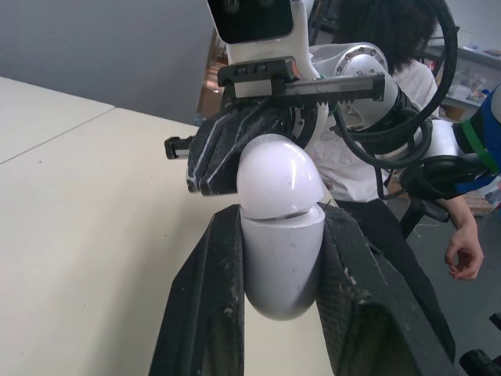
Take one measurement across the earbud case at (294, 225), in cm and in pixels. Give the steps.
Actual span ~ 1.9 cm
Opposite edges: (242, 230), (323, 223)
Span in the image = sqrt((323 - 242)**2 + (230 - 223)**2) = 81 px
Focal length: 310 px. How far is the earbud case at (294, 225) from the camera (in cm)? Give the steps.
Depth = focal length * actual span / span in the image = 310 * 1.9 / 81 = 7.3 cm
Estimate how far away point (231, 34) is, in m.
0.154
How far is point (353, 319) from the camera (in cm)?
5.9
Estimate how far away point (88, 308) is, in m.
0.203
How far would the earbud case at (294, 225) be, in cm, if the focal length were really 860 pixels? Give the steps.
Depth = focal length * actual span / span in the image = 860 * 1.9 / 81 = 20.2 cm
